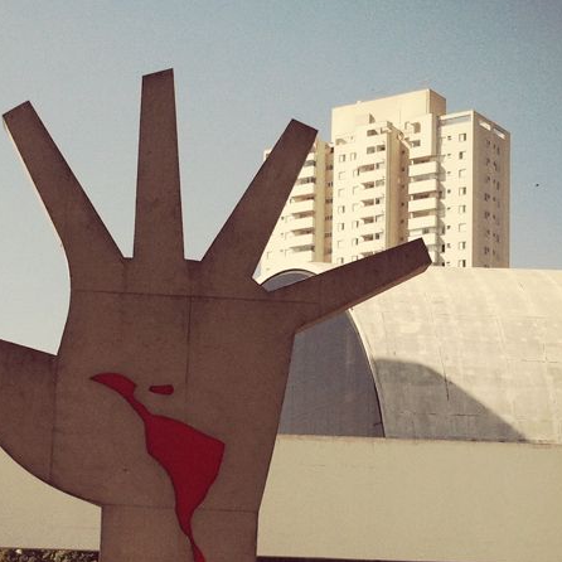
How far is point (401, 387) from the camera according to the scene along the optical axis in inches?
1565

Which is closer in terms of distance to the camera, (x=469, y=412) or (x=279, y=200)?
(x=279, y=200)

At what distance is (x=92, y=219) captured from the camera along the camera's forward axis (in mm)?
12364

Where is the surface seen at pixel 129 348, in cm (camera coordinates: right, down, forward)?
(-128, 57, 1218)

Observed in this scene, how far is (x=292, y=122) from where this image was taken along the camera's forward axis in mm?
13298

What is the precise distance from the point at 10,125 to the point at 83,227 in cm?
109

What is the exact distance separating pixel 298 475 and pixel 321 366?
6.51 m

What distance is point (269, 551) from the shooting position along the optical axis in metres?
36.5

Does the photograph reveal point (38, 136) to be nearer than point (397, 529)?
Yes

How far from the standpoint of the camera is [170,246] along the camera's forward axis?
12474 mm

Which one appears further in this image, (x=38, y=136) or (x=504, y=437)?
(x=504, y=437)

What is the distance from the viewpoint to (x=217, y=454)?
477 inches

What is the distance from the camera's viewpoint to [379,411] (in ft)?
130

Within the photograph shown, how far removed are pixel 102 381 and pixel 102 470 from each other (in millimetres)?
751

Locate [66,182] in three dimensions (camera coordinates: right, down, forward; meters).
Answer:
(-1.84, -0.85, 12.42)

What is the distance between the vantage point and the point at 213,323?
12.4 meters

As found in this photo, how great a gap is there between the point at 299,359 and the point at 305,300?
31431mm

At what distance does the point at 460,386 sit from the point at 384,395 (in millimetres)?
2122

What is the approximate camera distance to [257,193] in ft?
41.9

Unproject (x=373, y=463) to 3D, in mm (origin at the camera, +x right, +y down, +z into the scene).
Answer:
(2390, 4701, 37464)

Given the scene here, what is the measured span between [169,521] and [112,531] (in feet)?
1.58
